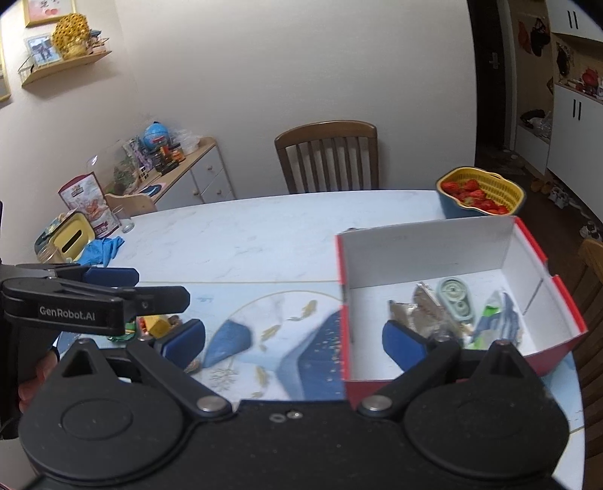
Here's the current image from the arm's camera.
Give the pixel coordinates of a slatted wooden chair.
(327, 156)
Pixel (395, 296) is how far from pixel (371, 177)? No need to be exact.
The Euclidean distance from pixel (371, 177) to pixel (395, 296) measures 945 millimetres.
Pixel (78, 307) nearer to the lens than pixel (387, 201)?
yes
